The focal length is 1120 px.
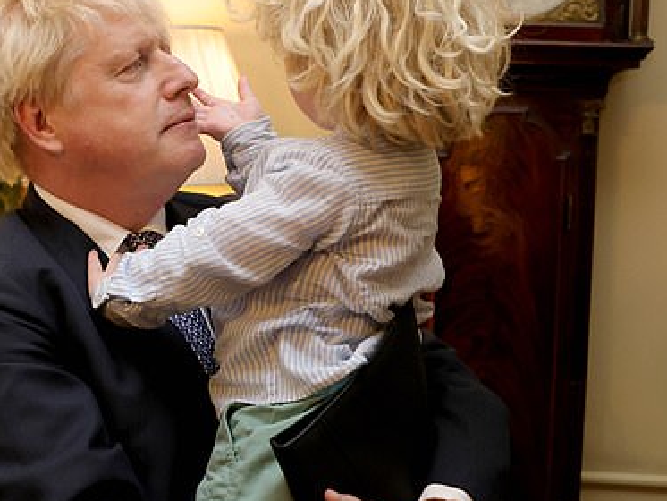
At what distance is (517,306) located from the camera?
213 cm

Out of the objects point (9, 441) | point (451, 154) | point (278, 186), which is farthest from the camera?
point (451, 154)

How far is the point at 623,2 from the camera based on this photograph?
207cm

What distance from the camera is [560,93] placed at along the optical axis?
208 cm

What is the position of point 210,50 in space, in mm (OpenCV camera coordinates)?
(-236, -381, 2121)

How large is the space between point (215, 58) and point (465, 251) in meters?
0.59

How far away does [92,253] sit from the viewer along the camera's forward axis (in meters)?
1.24

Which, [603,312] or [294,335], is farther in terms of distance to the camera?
[603,312]

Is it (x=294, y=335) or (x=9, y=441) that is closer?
(x=9, y=441)

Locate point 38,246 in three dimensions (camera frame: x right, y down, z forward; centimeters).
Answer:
(-32, 0, 119)

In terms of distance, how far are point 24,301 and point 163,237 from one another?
8.9 inches

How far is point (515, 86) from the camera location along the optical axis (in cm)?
207

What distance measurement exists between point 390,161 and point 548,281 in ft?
3.25

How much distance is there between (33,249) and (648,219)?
158cm

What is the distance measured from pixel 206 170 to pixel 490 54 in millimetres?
1029

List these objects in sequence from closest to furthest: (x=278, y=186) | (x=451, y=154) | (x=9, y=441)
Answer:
(x=9, y=441) < (x=278, y=186) < (x=451, y=154)

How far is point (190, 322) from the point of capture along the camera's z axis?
130 cm

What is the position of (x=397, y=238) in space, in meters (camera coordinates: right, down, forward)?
(0.07, -0.01, 1.20)

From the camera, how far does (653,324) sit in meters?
2.45

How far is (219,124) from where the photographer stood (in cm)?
134

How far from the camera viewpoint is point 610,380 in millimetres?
2467

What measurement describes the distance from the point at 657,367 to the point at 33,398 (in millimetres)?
1734
